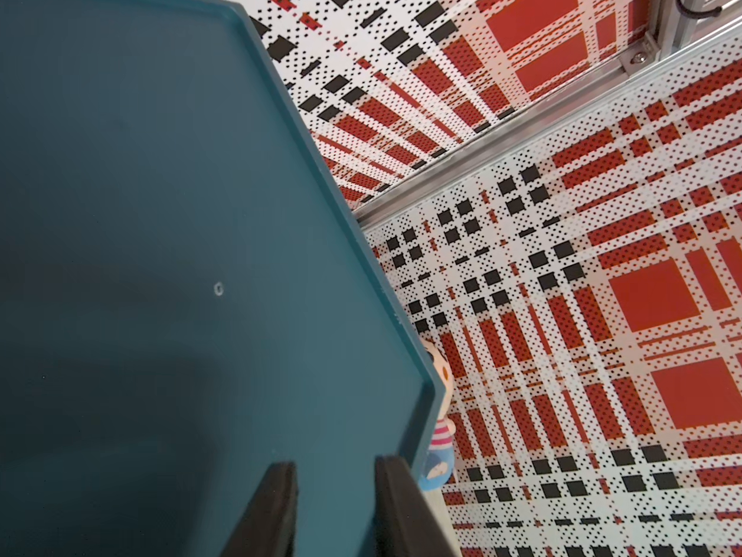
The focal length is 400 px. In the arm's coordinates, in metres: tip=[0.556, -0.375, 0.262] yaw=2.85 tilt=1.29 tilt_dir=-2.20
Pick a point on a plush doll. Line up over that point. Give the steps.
Plush doll: pixel (439, 459)
Spot straight below the gripper: (281, 488)
Error right in the picture ≈ 0.394 m
Error up in the picture ≈ 0.091 m
Picture right, in the arm's axes = (cos(yaw), sin(yaw)) = (cos(2.85), sin(2.85)) = (-0.958, 0.287)
Picture up, in the arm's axes = (-sin(yaw), cos(yaw)) = (-0.287, -0.958)
Move = error right × picture right + error up × picture up = 0.394 × (-0.958, 0.287) + 0.091 × (-0.287, -0.958) = (-0.404, 0.026) m
Goal = tip + move = (0.556, -0.375) + (-0.404, 0.026) = (0.152, -0.349) m
Distance to move = √((-0.404)² + 0.026²) = 0.405 m
Lined up before the move (within 0.02 m)? 0.405 ≥ 0.02, so no
